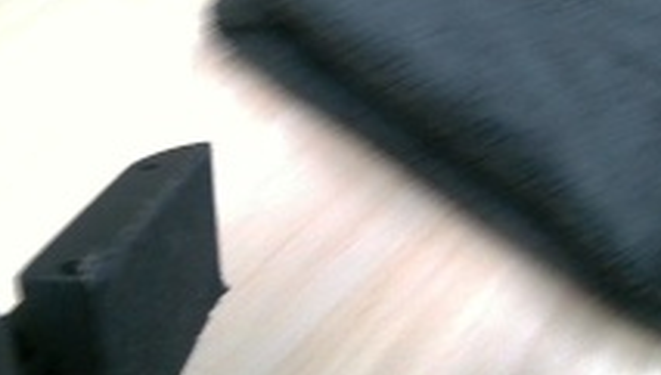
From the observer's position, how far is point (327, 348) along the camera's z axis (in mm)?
148

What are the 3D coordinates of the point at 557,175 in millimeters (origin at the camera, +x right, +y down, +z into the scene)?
(54, -3, 156)

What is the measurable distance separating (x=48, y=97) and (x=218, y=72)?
0.043m

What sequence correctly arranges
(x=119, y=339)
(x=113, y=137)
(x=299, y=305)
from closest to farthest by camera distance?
(x=119, y=339)
(x=299, y=305)
(x=113, y=137)

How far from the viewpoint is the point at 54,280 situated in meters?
0.068

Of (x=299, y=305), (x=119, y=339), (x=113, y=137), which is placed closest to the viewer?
(x=119, y=339)

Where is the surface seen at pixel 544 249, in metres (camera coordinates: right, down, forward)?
(0.051, 0.015, 0.155)

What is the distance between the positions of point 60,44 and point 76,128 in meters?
0.029

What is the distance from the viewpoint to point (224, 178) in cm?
16.8

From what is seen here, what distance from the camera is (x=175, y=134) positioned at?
174mm

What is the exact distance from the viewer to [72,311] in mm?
69

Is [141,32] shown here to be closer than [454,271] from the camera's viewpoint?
No

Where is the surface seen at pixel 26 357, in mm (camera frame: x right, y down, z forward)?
(-30, 17, 71)

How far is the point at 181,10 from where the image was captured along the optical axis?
0.194 metres

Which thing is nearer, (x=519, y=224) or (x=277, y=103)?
(x=519, y=224)

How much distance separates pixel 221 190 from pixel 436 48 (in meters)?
0.064

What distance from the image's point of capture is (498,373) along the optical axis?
0.145 metres

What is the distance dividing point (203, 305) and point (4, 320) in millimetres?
31

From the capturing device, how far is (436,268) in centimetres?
15.6

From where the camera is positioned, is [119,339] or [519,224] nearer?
[119,339]

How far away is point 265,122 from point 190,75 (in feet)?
0.083

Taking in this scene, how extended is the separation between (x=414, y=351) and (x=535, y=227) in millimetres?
40

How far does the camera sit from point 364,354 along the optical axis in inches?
5.80
